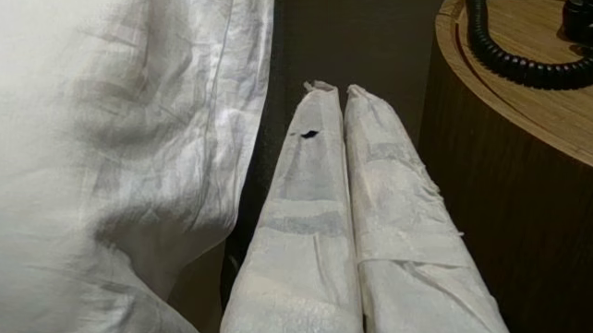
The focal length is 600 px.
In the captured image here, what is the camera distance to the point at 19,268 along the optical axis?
0.262m

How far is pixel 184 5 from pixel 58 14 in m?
0.098

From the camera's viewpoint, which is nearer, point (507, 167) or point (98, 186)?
point (98, 186)

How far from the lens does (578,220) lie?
36.6 cm

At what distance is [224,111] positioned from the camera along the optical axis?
399 mm

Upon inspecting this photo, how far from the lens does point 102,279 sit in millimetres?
276

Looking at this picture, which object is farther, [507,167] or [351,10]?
[351,10]

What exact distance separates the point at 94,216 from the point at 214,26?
0.178 meters

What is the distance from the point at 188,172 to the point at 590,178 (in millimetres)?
230

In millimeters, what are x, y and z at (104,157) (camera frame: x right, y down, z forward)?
(-94, -5, 299)

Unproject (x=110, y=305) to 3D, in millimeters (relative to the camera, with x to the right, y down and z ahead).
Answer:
(-84, 63, 278)

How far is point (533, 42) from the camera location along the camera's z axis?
1.531 ft

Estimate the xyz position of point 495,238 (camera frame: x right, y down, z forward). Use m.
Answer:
(0.139, 0.049, 0.425)

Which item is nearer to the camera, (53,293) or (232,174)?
(53,293)

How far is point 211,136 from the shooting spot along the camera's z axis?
38.9 cm

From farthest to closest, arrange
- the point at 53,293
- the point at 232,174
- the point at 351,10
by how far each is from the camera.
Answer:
the point at 351,10, the point at 232,174, the point at 53,293

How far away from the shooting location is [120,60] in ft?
1.064

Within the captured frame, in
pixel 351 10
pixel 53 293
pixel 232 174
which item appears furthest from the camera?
pixel 351 10

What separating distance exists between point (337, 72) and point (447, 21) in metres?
0.327

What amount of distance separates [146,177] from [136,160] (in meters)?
0.011

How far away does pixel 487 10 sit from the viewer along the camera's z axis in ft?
1.611

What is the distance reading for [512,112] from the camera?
1.281 ft

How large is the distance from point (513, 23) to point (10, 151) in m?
0.391
